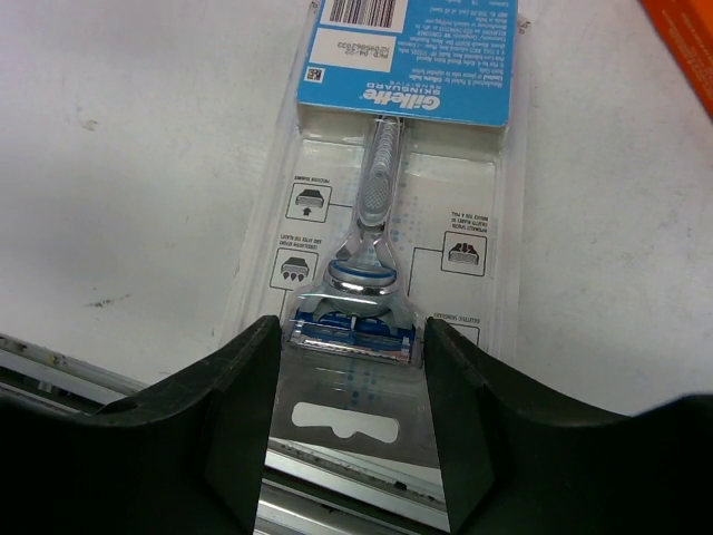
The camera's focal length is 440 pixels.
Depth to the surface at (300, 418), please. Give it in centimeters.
Approximately 16.7 centimeters.
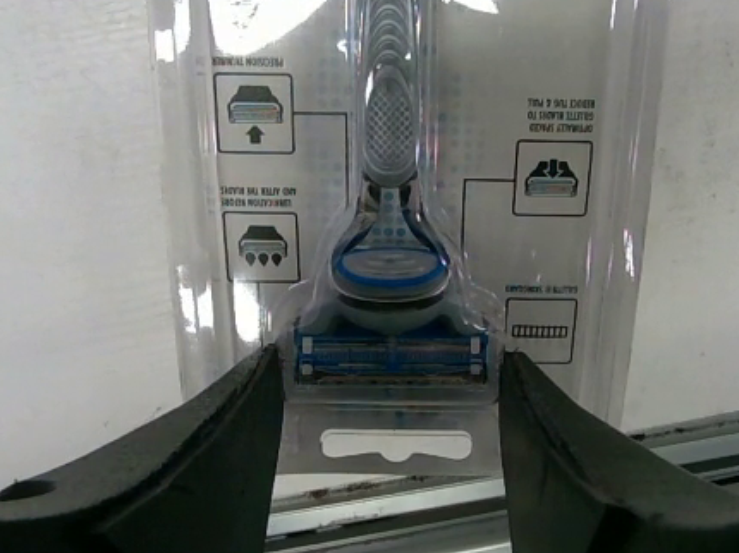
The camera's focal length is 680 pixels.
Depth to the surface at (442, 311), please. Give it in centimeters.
Approximately 13.7 centimeters.
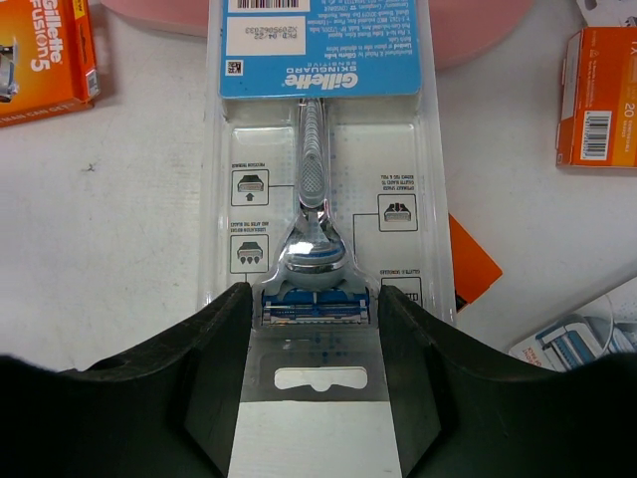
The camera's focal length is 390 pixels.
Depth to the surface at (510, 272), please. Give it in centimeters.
Approximately 30.8 centimeters.
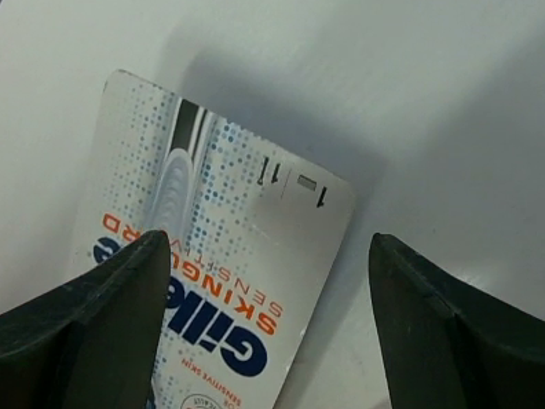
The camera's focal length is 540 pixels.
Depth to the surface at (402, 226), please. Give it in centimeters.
Approximately 18.2 centimeters.
